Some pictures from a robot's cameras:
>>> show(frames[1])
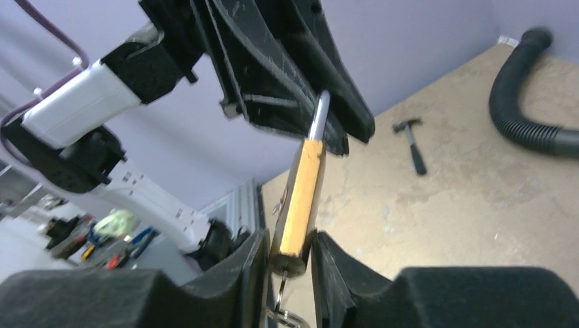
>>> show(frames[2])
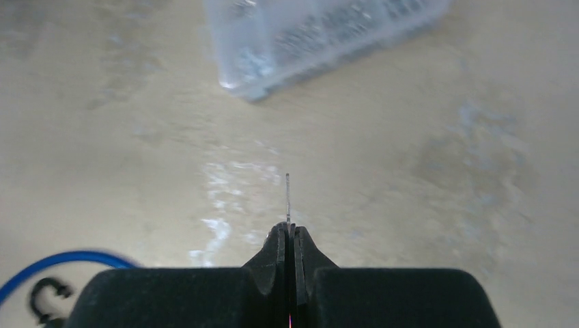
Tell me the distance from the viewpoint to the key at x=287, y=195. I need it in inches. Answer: 11.1 inches
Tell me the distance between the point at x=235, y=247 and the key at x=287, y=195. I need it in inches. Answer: 2.9 inches
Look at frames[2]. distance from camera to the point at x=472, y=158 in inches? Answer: 9.6 inches
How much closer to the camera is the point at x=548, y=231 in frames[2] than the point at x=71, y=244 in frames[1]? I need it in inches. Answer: 50.1 inches
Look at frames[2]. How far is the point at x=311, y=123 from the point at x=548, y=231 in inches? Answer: 8.2 inches
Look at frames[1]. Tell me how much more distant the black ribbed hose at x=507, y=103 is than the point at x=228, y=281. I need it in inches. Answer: 17.5 inches
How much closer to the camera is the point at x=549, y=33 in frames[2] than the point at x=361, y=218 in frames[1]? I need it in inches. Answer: 13.4 inches
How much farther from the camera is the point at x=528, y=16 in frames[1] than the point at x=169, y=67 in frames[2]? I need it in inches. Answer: 10.5 inches
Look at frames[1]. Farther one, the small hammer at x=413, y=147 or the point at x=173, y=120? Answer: the point at x=173, y=120
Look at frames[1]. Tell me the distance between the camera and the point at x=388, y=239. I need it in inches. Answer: 20.4 inches
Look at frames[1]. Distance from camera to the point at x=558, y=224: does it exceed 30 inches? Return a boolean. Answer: false
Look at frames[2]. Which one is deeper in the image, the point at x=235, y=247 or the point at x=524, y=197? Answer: the point at x=235, y=247
